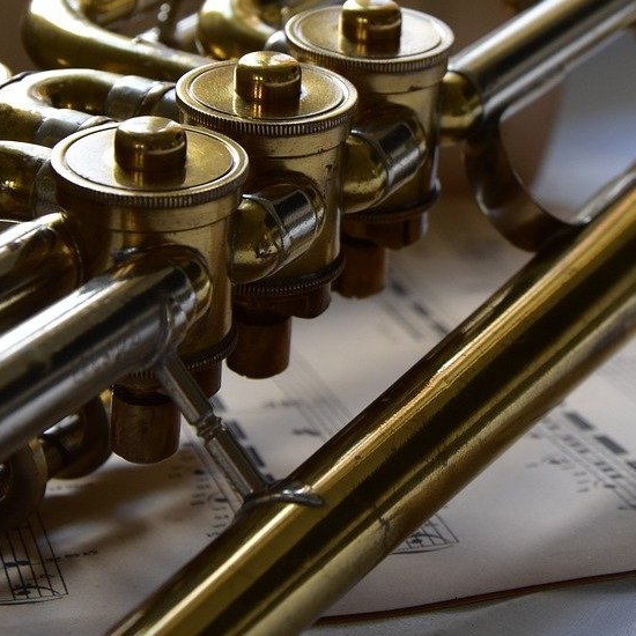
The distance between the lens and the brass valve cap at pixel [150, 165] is 35.4 centimetres.
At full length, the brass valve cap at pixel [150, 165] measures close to 2.8 centimetres.
